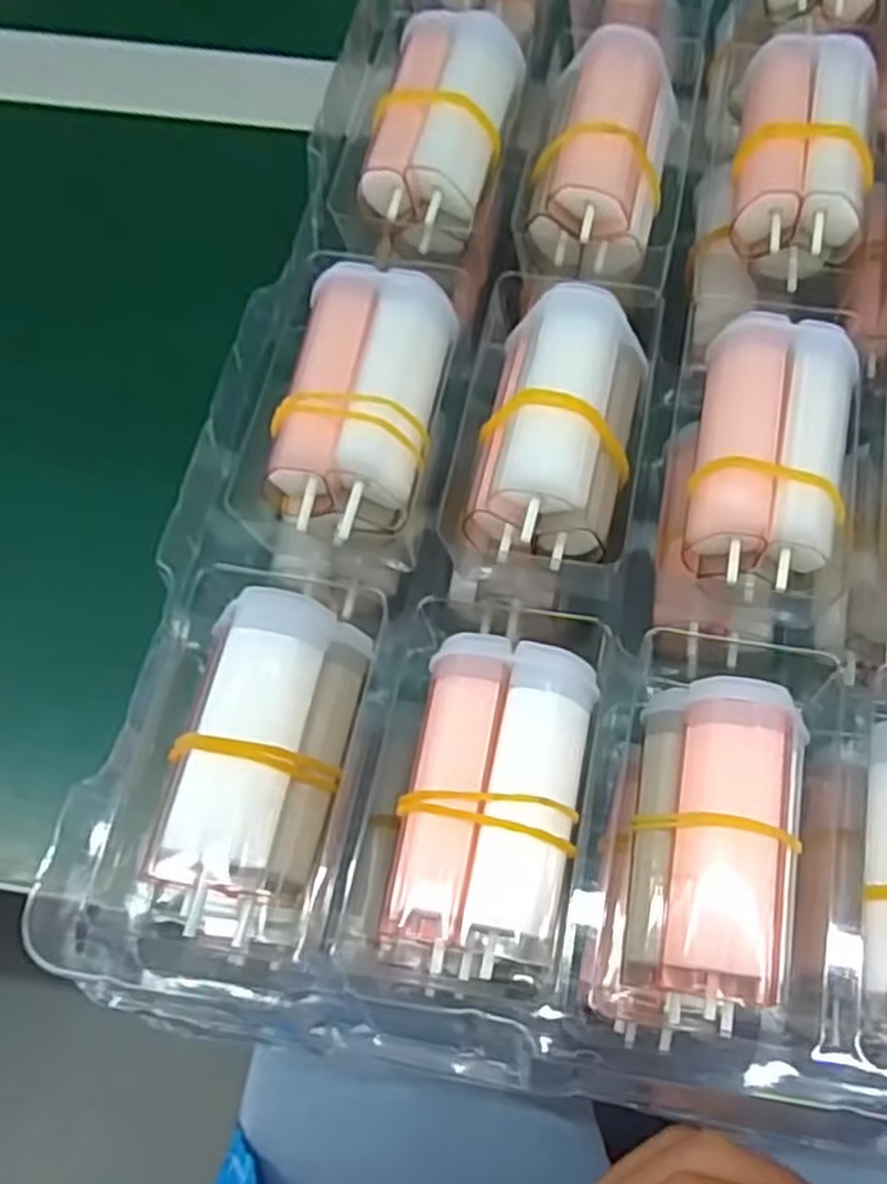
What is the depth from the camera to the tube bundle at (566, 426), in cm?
21.3
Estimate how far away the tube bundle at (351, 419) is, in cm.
21.6
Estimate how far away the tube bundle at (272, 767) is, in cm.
18.7
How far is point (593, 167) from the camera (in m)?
0.23
